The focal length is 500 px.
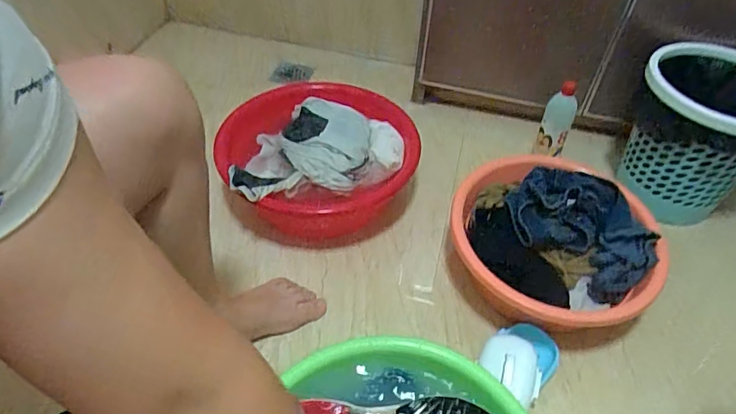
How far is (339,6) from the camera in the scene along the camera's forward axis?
1.141m

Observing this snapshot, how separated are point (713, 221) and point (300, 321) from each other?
0.799 m

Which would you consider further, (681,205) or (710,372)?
(681,205)

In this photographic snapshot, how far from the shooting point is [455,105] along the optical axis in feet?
3.991

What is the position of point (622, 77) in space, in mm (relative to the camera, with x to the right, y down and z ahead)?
(526, -268, 986)

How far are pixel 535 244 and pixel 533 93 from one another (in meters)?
0.442

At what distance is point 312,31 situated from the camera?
130.2 cm

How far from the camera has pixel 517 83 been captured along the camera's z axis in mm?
1077

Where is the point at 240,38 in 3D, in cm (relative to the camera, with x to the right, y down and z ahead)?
(-32.6, -43.3, 128.6)

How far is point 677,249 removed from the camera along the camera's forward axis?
35.35 inches

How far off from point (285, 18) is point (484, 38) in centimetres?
57.2

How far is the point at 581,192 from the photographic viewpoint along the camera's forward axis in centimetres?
80.0

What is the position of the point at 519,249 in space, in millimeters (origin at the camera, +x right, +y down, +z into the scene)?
(249, 69, 804)

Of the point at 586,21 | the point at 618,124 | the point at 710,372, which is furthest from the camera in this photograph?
the point at 618,124

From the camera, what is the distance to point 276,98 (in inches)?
40.94

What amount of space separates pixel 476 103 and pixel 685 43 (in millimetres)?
451

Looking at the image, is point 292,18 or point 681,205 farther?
point 292,18

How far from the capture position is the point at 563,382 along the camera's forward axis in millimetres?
730

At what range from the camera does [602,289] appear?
766mm

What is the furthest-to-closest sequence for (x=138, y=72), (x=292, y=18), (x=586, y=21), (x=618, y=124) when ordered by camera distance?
(x=292, y=18)
(x=618, y=124)
(x=586, y=21)
(x=138, y=72)

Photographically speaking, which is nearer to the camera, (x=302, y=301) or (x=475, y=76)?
(x=302, y=301)

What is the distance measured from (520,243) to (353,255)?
0.294 meters

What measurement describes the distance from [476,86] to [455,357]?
70.2cm
